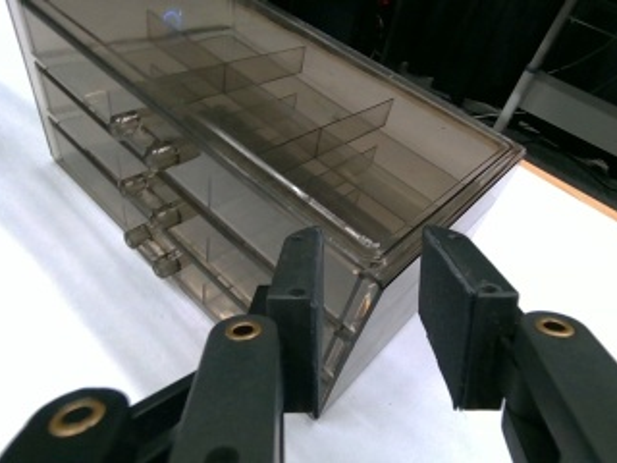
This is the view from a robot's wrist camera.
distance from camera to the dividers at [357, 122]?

About 230 millimeters.

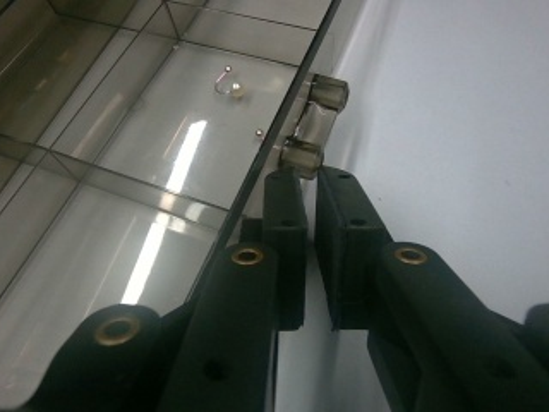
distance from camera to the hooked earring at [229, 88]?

About 144 millimeters.

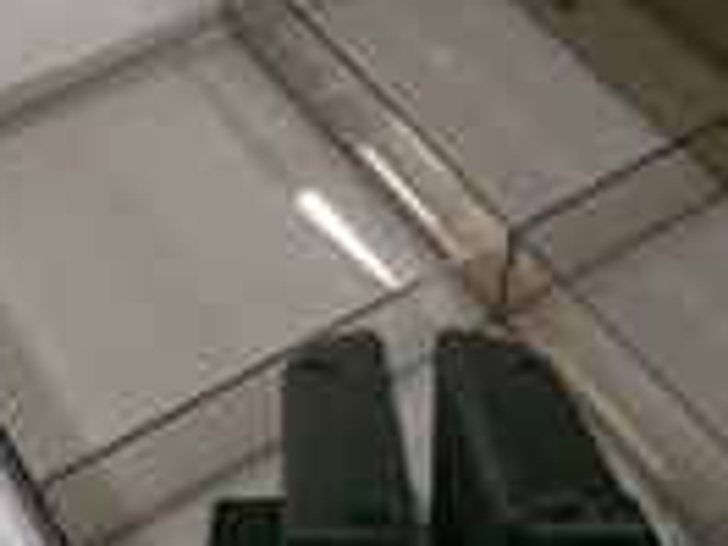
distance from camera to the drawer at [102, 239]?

About 171 millimeters.

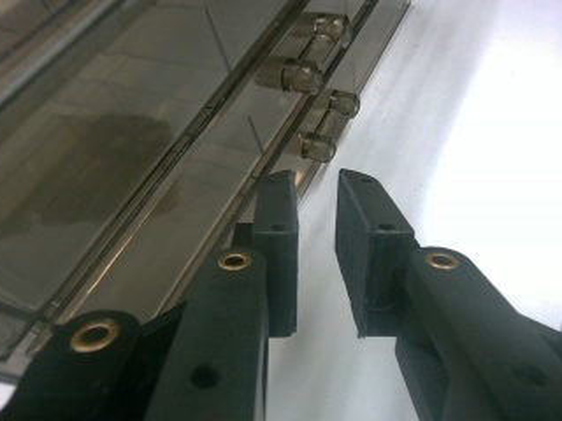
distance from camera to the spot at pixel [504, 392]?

About 44 millimeters.

